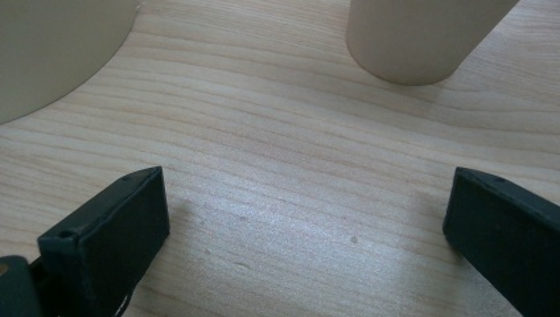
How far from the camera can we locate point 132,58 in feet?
0.44

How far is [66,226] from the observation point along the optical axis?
0.06 metres

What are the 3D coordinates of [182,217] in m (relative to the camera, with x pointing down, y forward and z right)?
(0.021, 0.102, -0.034)

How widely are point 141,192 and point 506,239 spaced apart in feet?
0.29

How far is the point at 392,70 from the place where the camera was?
120 mm

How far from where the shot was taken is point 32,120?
119 millimetres

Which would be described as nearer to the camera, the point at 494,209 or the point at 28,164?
the point at 494,209

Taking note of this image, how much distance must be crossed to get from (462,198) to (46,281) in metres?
0.10

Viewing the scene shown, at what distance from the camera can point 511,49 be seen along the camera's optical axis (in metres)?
0.14

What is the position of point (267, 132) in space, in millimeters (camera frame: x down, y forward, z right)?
(-10, 116, -5)

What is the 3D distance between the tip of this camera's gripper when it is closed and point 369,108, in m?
0.04

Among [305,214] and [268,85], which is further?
[268,85]

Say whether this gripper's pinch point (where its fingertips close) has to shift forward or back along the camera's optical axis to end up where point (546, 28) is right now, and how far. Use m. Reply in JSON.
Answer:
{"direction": "forward", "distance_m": 0.028}

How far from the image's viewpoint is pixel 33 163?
0.11m

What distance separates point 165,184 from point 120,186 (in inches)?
1.41

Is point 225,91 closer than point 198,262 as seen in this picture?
No

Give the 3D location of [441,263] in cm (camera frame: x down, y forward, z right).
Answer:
(3.5, 9.5, 5.4)

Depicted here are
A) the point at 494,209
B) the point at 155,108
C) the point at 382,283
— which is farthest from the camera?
the point at 155,108

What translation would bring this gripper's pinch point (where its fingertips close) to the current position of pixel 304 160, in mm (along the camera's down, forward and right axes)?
(-6, -1, 1)

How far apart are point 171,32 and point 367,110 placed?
0.10 meters

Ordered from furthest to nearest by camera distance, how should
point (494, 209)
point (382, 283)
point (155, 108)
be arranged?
point (155, 108)
point (382, 283)
point (494, 209)

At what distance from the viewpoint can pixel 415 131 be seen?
116 mm

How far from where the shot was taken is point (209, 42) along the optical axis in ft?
0.45

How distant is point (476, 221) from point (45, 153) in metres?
0.15

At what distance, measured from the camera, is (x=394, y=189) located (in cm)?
10.6

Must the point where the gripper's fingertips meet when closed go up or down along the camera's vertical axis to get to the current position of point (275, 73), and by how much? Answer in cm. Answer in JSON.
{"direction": "up", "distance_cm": 4.5}

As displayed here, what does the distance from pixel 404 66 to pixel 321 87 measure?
0.03m
